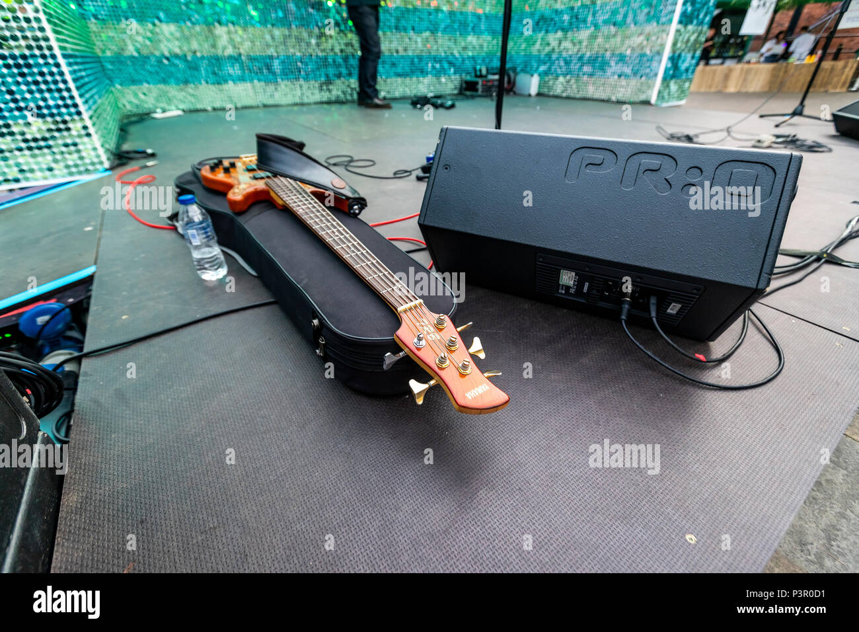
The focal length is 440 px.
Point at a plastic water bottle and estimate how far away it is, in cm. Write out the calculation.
Pixel: (201, 239)
Endpoints: (184, 195), (217, 279)
Apparent size = sqrt((217 - 184)**2 + (279 - 195)**2) = 90 px
True size ~ 22.9 cm
Distance = focal length * true size / apparent size = 440 * 22.9 / 90 = 112.0 cm
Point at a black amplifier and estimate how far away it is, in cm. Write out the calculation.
Pixel: (609, 223)
Endpoints: (423, 202), (779, 240)
Apparent size = sqrt((779 - 423)**2 + (240 - 202)**2) = 358 px
True size ~ 64.1 cm
Distance = focal length * true size / apparent size = 440 * 64.1 / 358 = 78.8 cm
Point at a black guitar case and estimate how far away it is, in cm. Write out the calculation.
Pixel: (321, 274)
Endpoints: (211, 160), (419, 379)
Apparent size = sqrt((419 - 211)**2 + (379 - 160)**2) = 302 px
True size ~ 57.6 cm
Distance = focal length * true size / apparent size = 440 * 57.6 / 302 = 83.9 cm
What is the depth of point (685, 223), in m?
0.727
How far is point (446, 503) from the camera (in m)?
0.629
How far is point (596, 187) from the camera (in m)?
0.791
